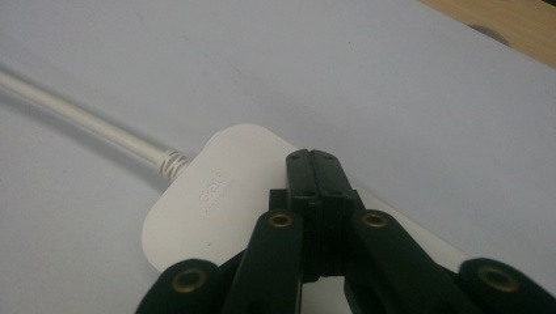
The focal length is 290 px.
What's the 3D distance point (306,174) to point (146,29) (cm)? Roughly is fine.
Straight line: 15 centimeters.

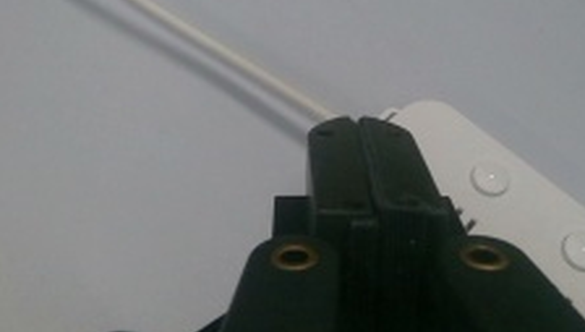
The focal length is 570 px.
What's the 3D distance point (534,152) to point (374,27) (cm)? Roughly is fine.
Straight line: 10 centimeters.

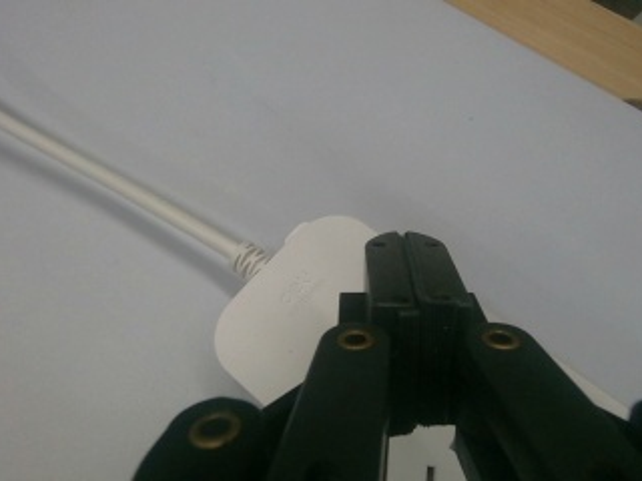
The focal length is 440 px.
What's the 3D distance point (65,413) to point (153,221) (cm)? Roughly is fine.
Straight line: 8 centimeters.

